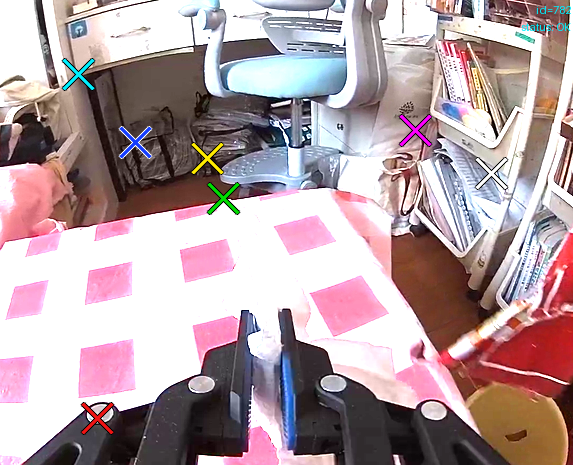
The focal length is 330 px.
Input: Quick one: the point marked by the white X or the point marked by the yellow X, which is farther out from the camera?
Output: the point marked by the yellow X
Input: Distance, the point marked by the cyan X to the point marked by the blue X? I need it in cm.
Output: 43.6 cm
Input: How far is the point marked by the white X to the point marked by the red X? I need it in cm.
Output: 110.7 cm
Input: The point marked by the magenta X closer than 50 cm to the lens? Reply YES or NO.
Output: NO
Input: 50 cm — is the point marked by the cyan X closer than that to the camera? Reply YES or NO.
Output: NO
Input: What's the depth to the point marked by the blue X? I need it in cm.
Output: 124.0 cm
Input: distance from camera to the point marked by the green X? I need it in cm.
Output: 128.2 cm
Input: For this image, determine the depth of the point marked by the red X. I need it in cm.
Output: 5.8 cm
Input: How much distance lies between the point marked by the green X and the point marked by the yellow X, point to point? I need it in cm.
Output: 22.6 cm
